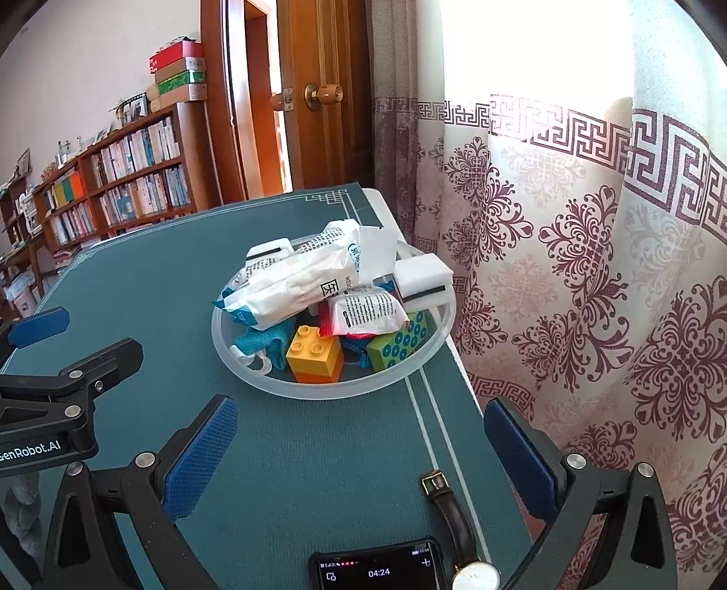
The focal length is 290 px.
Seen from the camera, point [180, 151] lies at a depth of 1008 mm.
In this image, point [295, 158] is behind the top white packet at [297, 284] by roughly 415 mm.
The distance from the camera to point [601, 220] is 229 mm.
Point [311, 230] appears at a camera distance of 447 mm.
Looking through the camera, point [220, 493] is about 152 mm away.
